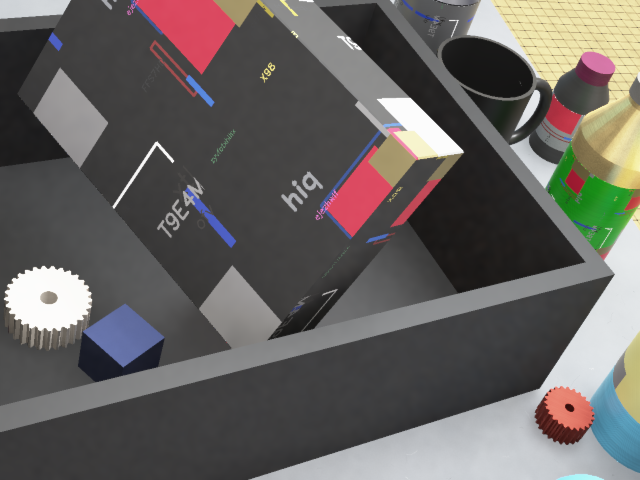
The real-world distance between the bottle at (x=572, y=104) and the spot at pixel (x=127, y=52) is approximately 0.42 metres.
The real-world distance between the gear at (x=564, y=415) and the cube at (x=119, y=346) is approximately 0.29 metres.
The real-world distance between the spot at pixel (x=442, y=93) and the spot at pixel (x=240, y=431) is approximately 0.30 metres.
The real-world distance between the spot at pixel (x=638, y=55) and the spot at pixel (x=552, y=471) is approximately 2.23 metres.
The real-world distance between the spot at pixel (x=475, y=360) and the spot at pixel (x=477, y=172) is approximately 0.15 metres.
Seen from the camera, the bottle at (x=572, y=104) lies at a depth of 0.88 metres.
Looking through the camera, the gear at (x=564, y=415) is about 0.70 metres away.
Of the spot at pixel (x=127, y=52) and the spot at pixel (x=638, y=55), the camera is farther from the spot at pixel (x=638, y=55).
